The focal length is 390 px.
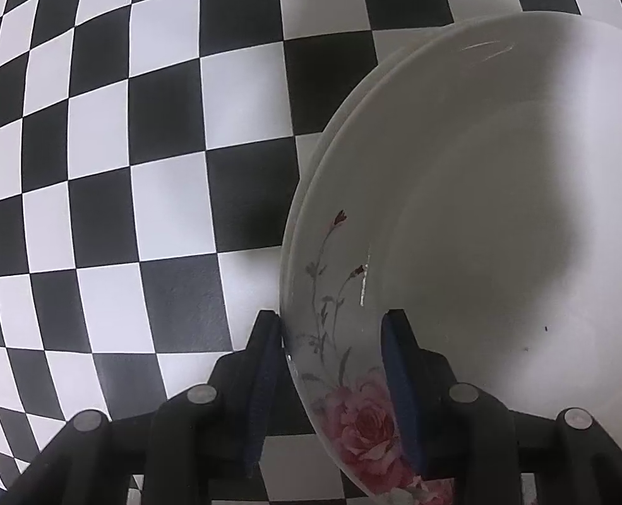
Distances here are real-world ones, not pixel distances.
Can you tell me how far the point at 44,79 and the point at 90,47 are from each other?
34 millimetres

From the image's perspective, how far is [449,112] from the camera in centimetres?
10.9

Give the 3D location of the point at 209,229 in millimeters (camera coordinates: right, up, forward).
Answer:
(-42, 9, 157)

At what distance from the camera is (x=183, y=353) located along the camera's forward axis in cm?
16.3

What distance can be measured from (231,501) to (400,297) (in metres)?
0.145

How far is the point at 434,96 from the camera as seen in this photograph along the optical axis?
10.3cm

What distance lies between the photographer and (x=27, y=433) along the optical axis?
0.597 feet

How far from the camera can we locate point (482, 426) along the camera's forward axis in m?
0.066

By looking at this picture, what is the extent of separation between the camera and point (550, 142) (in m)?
0.117

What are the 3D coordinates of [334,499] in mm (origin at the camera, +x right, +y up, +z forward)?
(11, -125, 167)

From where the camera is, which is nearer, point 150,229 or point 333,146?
point 333,146

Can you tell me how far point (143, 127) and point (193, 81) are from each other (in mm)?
30

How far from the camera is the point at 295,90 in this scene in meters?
0.148

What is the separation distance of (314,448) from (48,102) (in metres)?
0.218

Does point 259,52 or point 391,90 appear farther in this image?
point 259,52

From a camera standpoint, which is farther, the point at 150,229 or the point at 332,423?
the point at 150,229

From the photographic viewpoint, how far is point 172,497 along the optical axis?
0.168ft

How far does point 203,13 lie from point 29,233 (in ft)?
0.467

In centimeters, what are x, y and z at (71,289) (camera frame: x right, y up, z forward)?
(-11.9, -2.1, 16.6)

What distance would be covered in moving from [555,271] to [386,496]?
0.104 m

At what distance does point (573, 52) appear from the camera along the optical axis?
9.1cm
